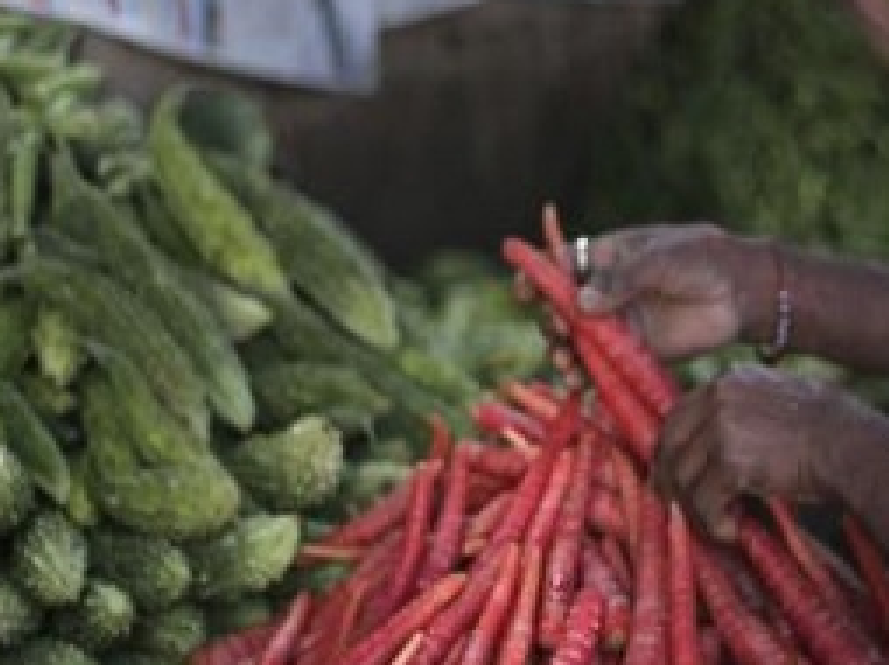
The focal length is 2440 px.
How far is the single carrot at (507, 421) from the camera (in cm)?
331.1
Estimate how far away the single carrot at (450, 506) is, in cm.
307.4
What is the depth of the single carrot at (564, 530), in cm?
293.6
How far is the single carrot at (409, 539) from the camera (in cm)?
306.0
